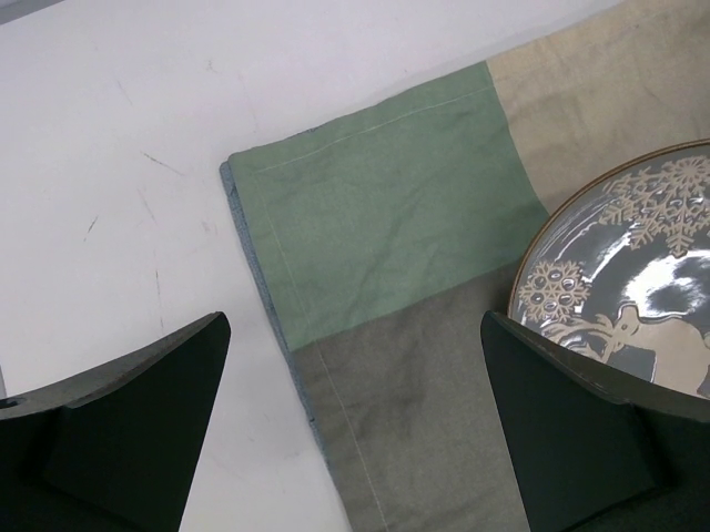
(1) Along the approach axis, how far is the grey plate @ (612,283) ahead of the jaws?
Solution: 0.083m or so.
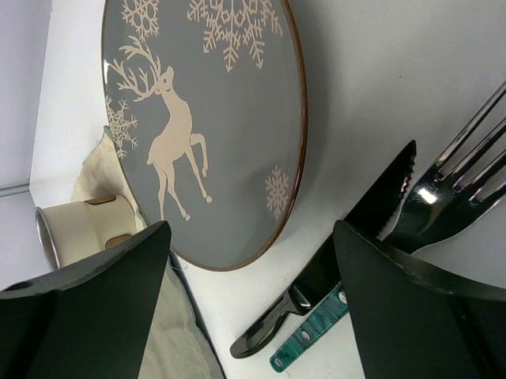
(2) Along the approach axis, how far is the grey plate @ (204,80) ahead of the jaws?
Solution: 0.092m or so.
